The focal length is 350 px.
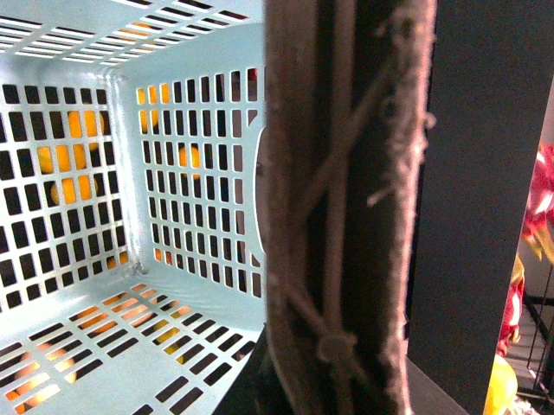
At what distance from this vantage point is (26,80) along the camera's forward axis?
25.8cm

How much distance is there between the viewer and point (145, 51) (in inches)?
10.37

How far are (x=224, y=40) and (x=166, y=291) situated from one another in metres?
0.24

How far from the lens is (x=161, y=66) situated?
11.12 inches

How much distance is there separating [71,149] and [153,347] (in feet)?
0.59

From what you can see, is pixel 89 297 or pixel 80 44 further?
pixel 89 297

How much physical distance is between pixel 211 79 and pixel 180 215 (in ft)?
0.43

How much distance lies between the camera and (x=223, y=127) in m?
0.29

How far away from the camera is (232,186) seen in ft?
0.96

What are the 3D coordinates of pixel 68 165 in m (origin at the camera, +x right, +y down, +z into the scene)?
(-0.179, -0.040, 0.295)

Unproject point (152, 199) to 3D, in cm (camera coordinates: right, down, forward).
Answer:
(-14.8, -1.5, 41.1)

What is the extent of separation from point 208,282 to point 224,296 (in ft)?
0.07

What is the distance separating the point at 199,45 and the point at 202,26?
0.03m

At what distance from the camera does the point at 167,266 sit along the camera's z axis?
1.166 feet

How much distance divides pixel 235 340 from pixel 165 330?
6.1 centimetres

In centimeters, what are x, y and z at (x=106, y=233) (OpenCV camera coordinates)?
(-16.5, 2.1, 33.5)

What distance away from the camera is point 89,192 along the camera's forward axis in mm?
312

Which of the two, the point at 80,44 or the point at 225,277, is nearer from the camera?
the point at 80,44

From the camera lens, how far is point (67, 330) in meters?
0.29

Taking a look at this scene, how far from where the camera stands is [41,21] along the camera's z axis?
0.634 ft
